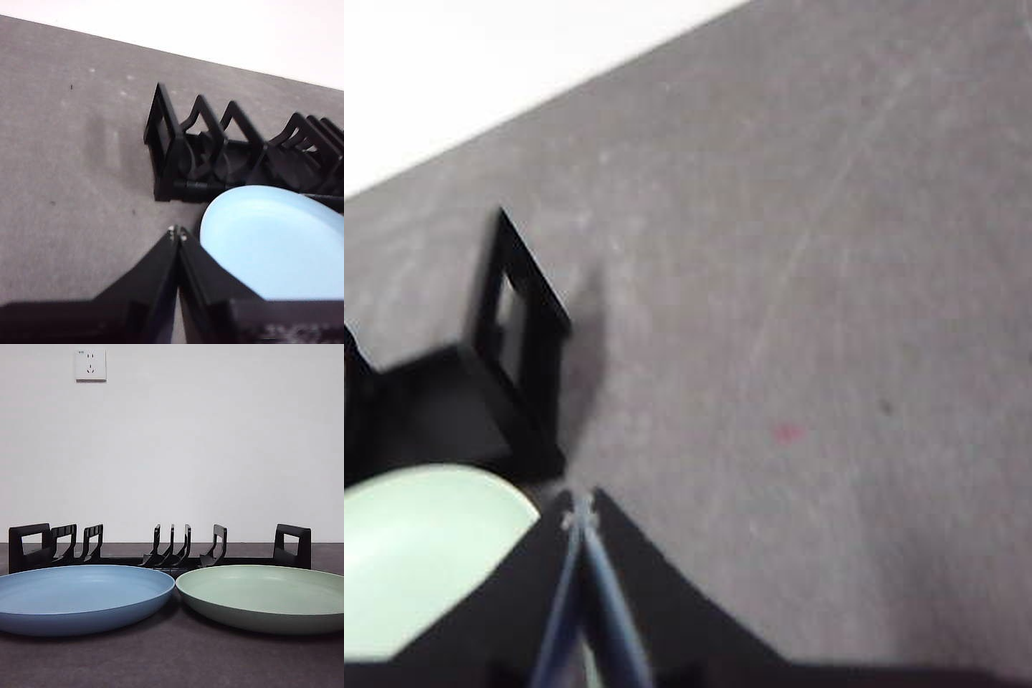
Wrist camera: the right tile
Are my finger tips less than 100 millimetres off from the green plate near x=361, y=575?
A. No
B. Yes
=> A
